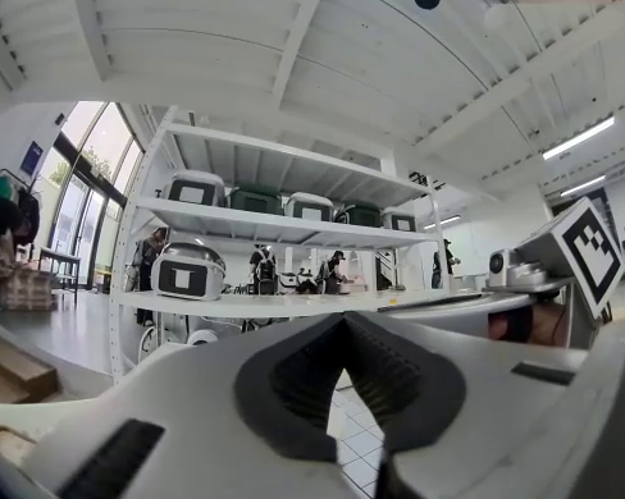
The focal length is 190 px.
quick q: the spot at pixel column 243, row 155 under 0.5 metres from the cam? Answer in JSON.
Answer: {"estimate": false}
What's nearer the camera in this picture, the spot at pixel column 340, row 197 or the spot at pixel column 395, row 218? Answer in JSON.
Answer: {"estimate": "spot at pixel column 395, row 218"}
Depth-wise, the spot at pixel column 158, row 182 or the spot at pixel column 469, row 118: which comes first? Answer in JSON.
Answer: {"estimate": "spot at pixel column 469, row 118"}
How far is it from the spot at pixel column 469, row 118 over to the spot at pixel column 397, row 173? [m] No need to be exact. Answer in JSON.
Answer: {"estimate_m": 1.1}
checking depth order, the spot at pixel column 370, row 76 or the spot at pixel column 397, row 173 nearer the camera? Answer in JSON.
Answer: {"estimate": "spot at pixel column 370, row 76"}
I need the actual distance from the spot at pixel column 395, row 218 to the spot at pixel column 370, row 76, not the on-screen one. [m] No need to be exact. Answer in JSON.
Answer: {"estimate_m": 1.3}
